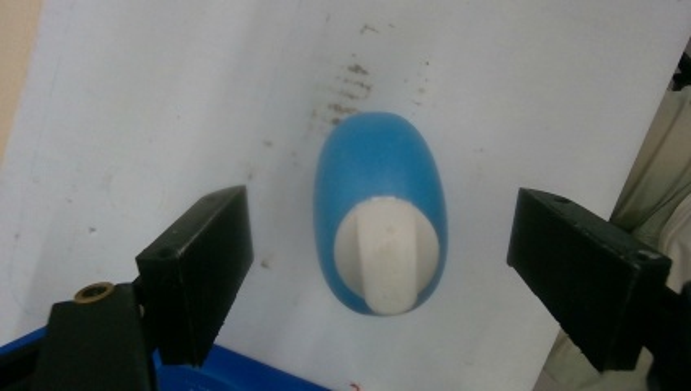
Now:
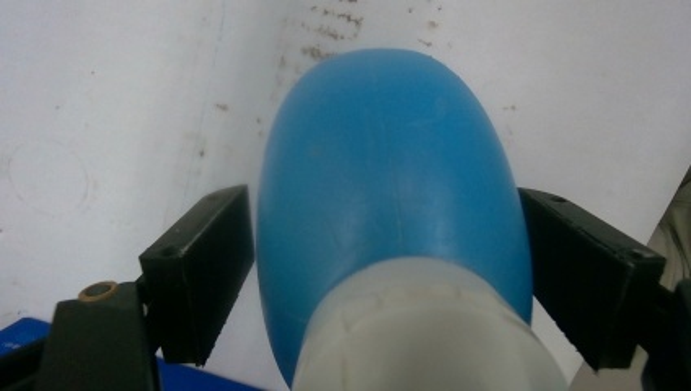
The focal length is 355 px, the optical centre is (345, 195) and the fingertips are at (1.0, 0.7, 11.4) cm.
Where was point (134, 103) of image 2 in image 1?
[205, 139]
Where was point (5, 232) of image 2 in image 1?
[98, 231]
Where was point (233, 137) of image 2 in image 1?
[274, 165]
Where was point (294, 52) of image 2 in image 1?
[322, 107]
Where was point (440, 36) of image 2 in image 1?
[427, 99]
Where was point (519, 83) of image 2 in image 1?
[485, 133]
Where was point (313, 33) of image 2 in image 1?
[336, 94]
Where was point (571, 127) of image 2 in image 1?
[525, 165]
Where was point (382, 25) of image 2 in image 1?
[385, 90]
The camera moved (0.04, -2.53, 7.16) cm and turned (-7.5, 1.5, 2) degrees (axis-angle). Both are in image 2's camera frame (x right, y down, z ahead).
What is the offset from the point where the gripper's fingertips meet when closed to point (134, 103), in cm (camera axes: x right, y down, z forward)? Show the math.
Same point in image 1: (205, 139)
Lens distortion: small
Without the rotation = (205, 139) rotated by (7.5, -1.5, -2) degrees = (187, 95)
Parallax in x = 187 - 134 = 53 px
Pixels from centre = 187 - 345 = -158 px
Depth = (focal length · move right - pixels from centre · move ahead) / parallax = (355 · 0.04 - (-158) · 7.16) / 53 = (14.2 - (-1131.28)) / 53 = 1145.48 / 53 = 21.6 cm
Right of the camera ≈ -13.0 cm
Down from the camera ≈ -5.7 cm
From the fingertips = (right, down, depth) - fingertips = (-13.0, -5.7, 21.6) - (1.0, 0.7, 11.4) = (-14.0, -6.4, 10.2) cm
Between the fingers? no
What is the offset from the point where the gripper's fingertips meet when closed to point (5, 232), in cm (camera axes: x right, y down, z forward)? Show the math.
Same point in image 1: (98, 231)
Lens distortion: small
Without the rotation = (98, 231) rotated by (7.5, -1.5, -2) degrees = (86, 194)
Parallax in x = 86 - 5 = 81 px
Pixels from centre = 86 - 345 = -259 px
Depth = (focal length · move right - pixels from centre · move ahead) / parallax = (355 · 0.04 - (-259) · 7.16) / 81 = (14.2 - (-1854.44)) / 81 = 1868.64 / 81 = 23.1 cm
Right of the camera ≈ -22.4 cm
Down from the camera ≈ 2.4 cm
From the fingertips = (right, down, depth) - fingertips = (-22.4, 2.4, 23.1) - (1.0, 0.7, 11.4) = (-23.4, 1.7, 11.7) cm
Between the fingers? no
